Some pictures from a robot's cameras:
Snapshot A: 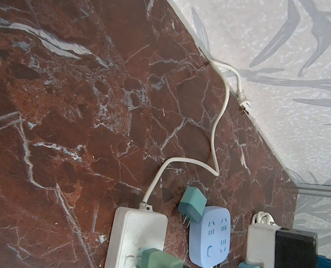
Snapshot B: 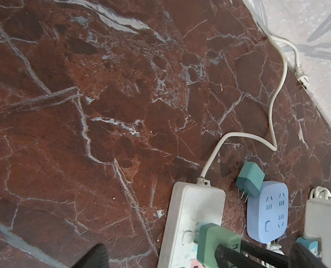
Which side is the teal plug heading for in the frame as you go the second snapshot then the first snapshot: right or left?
Left
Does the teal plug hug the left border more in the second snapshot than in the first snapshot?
No
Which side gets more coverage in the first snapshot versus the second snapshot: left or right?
Right
